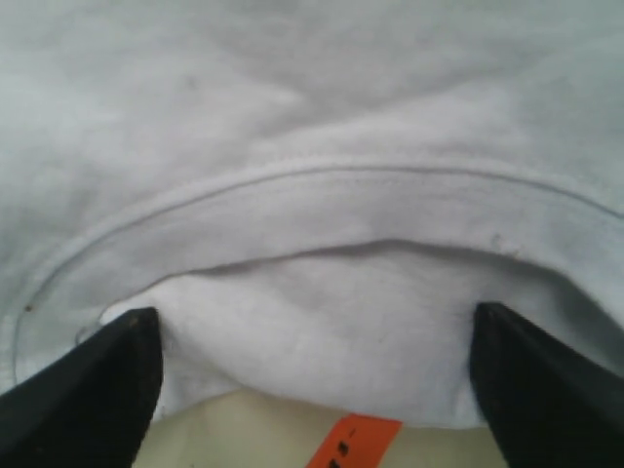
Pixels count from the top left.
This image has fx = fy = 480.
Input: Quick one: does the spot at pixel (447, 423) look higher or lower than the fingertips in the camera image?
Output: In the camera image, the spot at pixel (447, 423) appears lower than the fingertips.
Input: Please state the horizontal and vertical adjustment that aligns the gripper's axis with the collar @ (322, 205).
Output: The planar move that aligns the end effector with the collar @ (322, 205) is 1 millimetre right and 36 millimetres up.
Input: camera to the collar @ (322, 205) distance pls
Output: The depth of the collar @ (322, 205) is 107 millimetres.
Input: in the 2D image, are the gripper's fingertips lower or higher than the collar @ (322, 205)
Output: In the 2D image, the gripper's fingertips appear lower than the collar @ (322, 205).
